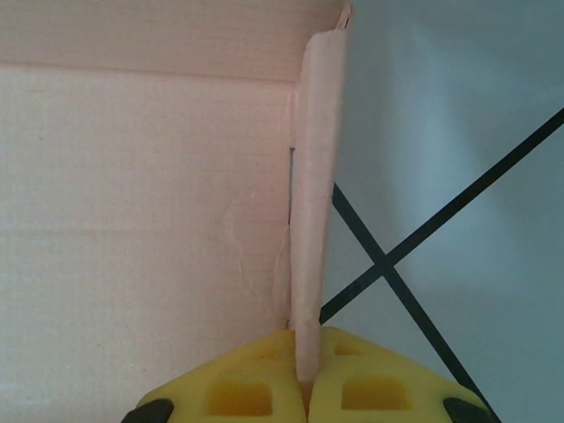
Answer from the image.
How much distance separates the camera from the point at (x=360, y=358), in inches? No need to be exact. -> It's roughly 3in from the lens.
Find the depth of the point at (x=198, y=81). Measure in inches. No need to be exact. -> Looks like 4in.
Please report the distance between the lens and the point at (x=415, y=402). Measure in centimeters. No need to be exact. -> 6cm, roughly.
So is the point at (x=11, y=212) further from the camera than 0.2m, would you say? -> no
